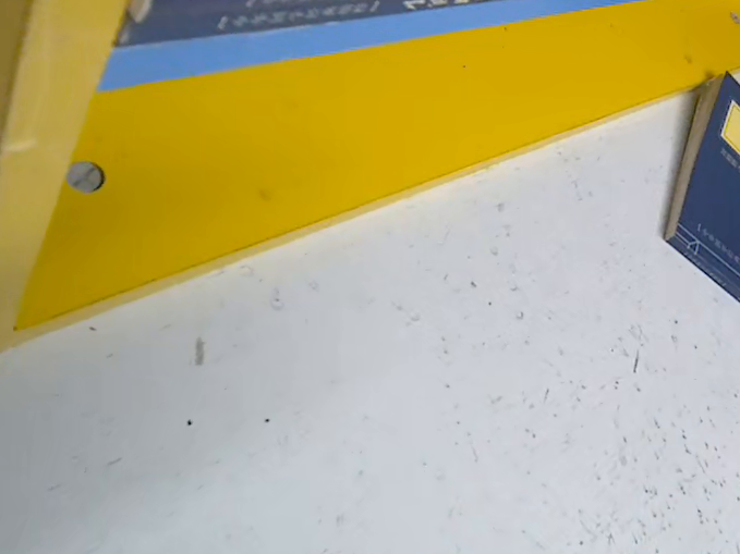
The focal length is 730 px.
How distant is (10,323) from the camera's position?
23.2 centimetres

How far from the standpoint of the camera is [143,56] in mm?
135

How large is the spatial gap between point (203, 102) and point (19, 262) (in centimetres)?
10.7

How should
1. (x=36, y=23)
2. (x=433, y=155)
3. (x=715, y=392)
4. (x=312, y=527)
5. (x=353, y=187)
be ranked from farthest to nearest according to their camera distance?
1. (x=715, y=392)
2. (x=433, y=155)
3. (x=353, y=187)
4. (x=312, y=527)
5. (x=36, y=23)

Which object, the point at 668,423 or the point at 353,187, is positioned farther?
the point at 668,423

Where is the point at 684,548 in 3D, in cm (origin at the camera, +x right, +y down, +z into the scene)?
(13.6, 11.3, 31.3)

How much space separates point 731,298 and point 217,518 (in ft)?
0.909

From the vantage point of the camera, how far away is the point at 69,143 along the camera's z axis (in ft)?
0.500

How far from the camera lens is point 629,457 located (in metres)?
0.319

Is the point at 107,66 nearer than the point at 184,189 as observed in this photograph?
Yes

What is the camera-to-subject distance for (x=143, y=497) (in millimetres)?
251

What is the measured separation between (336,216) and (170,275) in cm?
5.8

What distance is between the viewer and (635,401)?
33.1 cm

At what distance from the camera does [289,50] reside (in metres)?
0.154

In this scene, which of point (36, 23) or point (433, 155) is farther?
point (433, 155)

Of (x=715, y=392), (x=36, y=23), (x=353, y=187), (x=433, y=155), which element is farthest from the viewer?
(x=715, y=392)

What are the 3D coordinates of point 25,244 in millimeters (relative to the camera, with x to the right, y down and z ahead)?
(-67, -8, 186)

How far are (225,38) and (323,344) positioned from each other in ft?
0.519

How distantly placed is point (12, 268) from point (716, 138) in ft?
1.162

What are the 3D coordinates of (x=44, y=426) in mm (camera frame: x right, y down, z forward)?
(-82, 36, 249)

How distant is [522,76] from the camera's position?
0.358m

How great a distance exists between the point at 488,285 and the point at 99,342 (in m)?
0.139

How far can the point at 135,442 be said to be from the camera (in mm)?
255
